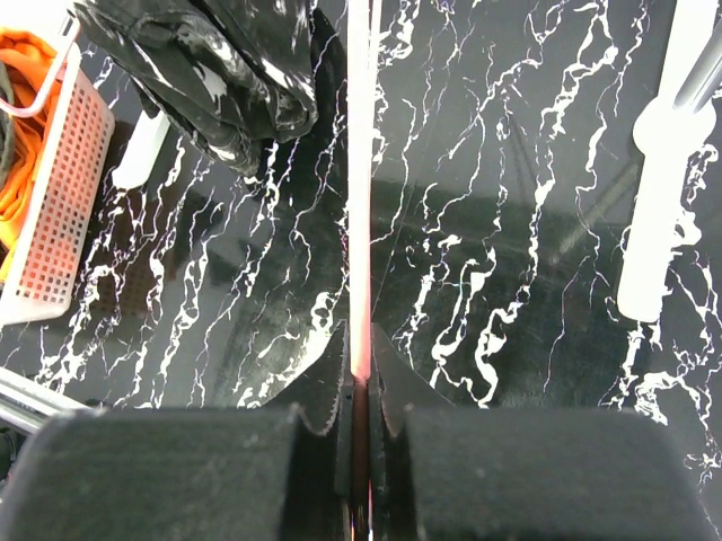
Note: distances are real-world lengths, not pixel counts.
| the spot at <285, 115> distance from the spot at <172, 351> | 294 millimeters |
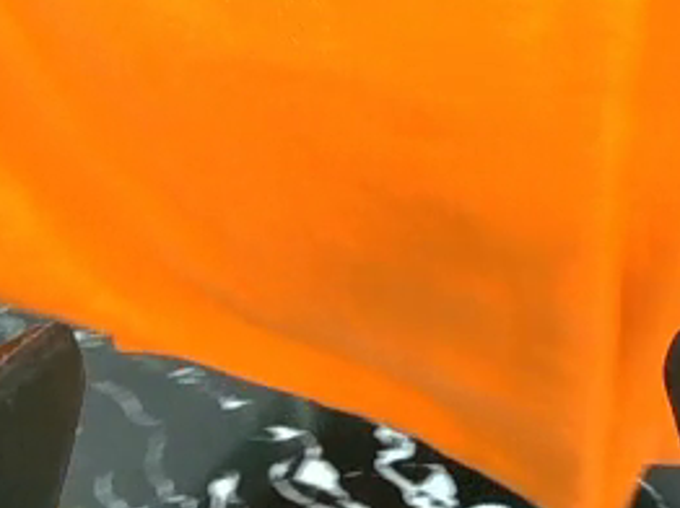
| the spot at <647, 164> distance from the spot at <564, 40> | 35 millimeters |
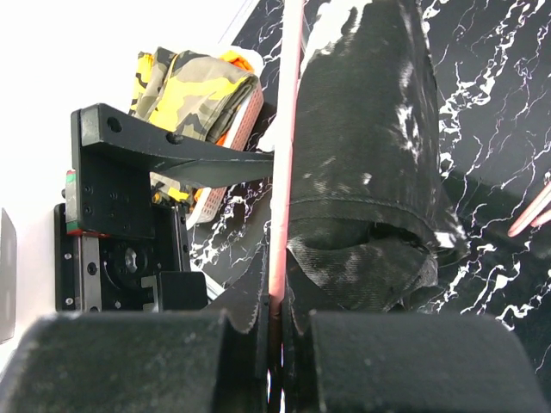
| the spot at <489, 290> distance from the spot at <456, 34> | 429 millimeters |
